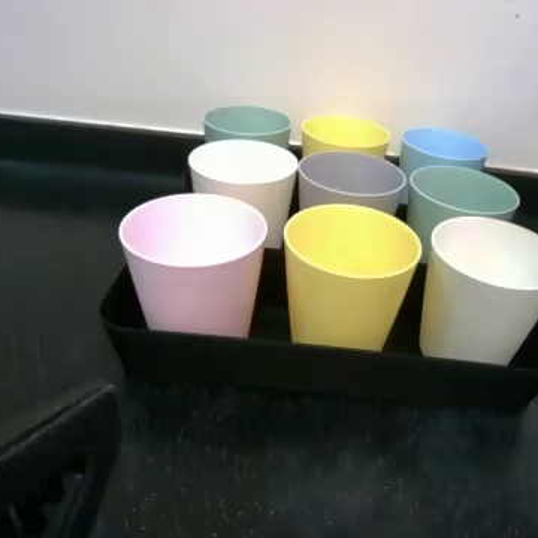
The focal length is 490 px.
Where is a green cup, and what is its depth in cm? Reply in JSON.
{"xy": [232, 121], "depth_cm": 44.6}
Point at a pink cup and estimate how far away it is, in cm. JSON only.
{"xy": [192, 233], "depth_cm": 29.1}
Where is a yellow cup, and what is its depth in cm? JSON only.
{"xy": [354, 248], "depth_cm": 30.3}
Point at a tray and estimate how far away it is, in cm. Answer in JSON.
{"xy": [168, 357], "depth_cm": 26.9}
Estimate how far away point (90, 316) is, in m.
0.327
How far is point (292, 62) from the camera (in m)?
0.458
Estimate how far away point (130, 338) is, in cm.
25.9
